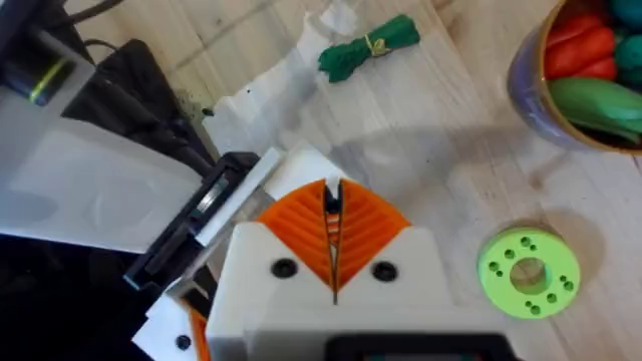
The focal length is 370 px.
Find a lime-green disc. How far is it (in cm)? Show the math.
Position in the image: (536, 299)
Endpoints: (529, 228), (529, 318)
Size in pixels = 318 − 228 = 90 px
Physical size ≈ 9.0 cm
Depth = focal length × physical size ÷ size in pixels = 370 × 9.0 ÷ 90 = 37.0 cm
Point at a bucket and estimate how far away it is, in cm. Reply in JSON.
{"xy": [529, 93], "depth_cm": 29.2}
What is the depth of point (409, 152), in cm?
38.1
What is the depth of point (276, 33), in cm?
39.3
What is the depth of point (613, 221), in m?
0.353
